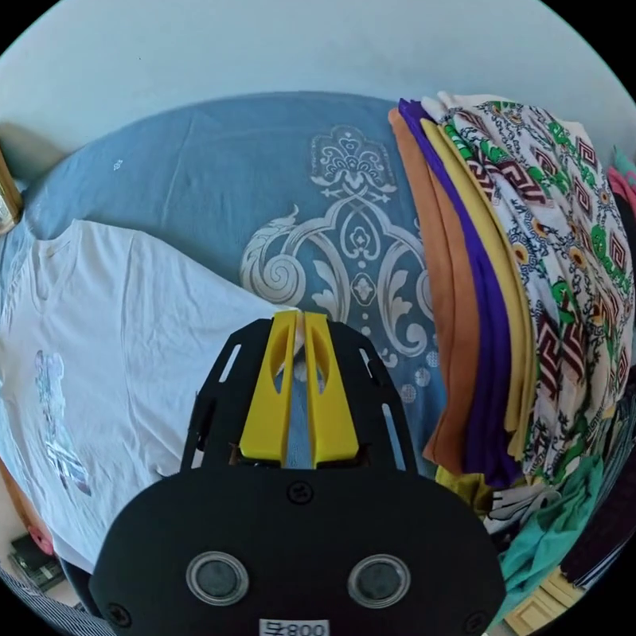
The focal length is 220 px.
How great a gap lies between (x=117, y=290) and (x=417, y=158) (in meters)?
0.422

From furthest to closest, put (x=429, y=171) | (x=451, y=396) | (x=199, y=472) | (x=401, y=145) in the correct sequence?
(x=401, y=145), (x=429, y=171), (x=451, y=396), (x=199, y=472)

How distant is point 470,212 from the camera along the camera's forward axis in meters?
0.146

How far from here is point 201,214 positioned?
9.54 inches

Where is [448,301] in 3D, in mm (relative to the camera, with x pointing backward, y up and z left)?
(-188, 16, -122)

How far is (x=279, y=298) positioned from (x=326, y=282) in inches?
2.06

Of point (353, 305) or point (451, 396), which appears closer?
point (451, 396)

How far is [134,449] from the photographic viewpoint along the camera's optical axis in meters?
0.194

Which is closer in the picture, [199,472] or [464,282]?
[199,472]

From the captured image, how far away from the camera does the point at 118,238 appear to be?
225mm

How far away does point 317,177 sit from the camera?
0.835 ft

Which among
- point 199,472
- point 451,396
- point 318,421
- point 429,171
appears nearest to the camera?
point 199,472

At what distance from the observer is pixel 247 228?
0.242m

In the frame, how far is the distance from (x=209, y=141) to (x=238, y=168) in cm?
9.6

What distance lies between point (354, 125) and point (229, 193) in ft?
0.745

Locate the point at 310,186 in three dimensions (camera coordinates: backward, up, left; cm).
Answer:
(-25.2, 16.5, 0.8)

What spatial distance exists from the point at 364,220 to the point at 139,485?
45.8cm

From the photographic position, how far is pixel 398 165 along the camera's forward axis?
26.3cm

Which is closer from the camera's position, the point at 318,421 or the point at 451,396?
the point at 318,421

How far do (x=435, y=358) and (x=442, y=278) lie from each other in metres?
0.089

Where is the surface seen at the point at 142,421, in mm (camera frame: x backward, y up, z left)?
(-201, -127, 213)

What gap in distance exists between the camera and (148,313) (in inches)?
8.63

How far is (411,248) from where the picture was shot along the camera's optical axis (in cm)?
24.6
